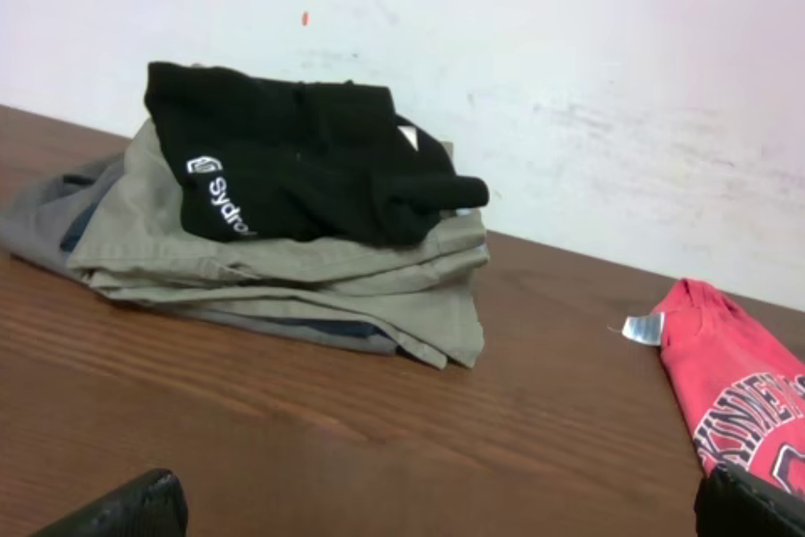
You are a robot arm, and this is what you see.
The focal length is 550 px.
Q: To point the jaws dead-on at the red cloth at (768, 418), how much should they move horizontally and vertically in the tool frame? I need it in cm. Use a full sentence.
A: The in-plane displacement from the gripper axis to the red cloth at (768, 418) amounts to 25.5 centimetres right and 19.5 centimetres down.
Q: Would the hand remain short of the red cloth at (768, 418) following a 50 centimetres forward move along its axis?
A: no
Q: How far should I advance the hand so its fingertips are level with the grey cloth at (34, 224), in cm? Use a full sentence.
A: Along the tool axis, the grey cloth at (34, 224) sits beyond the tool tip by 28.6 centimetres.
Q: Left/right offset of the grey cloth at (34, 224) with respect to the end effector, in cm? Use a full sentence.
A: The lateral move that lines the hand up with the grey cloth at (34, 224) is 28.2 centimetres left.
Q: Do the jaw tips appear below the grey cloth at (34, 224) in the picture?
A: Yes.
